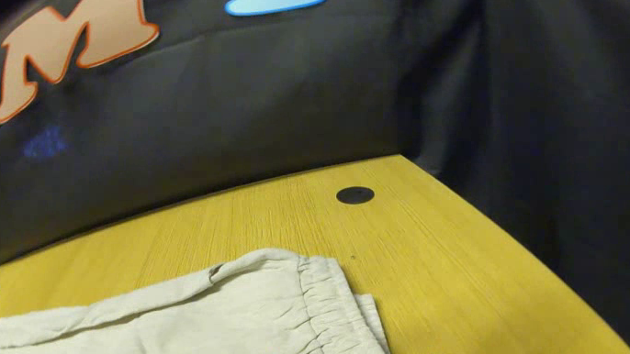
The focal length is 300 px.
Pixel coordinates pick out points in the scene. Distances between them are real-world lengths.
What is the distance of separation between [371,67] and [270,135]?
23.0cm

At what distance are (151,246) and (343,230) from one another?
290 millimetres

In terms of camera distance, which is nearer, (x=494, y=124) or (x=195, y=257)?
(x=195, y=257)

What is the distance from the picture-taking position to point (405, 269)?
271 mm

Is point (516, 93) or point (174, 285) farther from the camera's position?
point (516, 93)

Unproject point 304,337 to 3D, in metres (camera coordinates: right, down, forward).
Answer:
(-0.012, 0.138, 0.194)

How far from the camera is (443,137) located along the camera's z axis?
21.90 inches

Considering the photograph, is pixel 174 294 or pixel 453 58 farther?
pixel 453 58

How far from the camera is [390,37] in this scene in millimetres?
496

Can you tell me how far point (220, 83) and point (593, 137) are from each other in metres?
0.596

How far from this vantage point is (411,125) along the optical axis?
57.2cm

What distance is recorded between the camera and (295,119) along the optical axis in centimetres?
52.4

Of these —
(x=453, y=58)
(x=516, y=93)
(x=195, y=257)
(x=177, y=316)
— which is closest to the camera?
(x=177, y=316)

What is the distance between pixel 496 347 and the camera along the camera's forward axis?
0.158 metres

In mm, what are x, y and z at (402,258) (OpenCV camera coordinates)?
(92, 95, 288)

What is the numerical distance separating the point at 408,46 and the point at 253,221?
459 mm

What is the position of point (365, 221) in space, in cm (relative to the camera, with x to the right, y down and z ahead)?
(6.5, 6.4, 37.0)

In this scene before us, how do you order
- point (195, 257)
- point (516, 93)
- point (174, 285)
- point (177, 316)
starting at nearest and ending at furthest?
point (177, 316), point (174, 285), point (195, 257), point (516, 93)

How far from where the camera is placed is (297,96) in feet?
1.657

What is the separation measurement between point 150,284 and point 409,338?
0.988ft

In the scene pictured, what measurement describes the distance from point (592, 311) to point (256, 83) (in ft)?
1.901

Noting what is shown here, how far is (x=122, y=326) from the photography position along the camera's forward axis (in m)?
0.220

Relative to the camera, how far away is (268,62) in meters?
0.471
